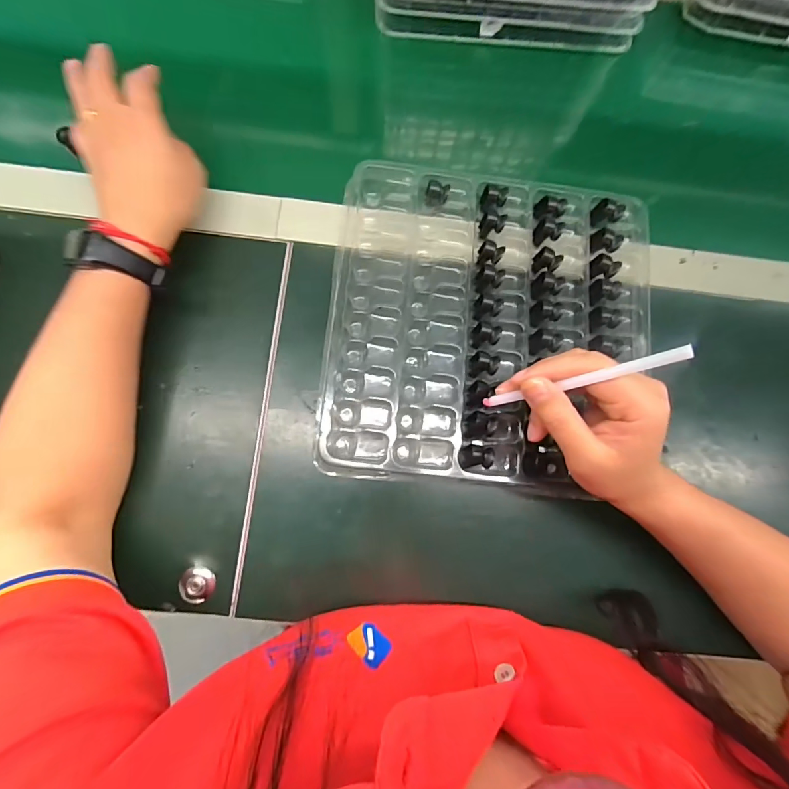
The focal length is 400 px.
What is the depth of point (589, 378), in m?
0.229
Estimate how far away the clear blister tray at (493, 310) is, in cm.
32.7
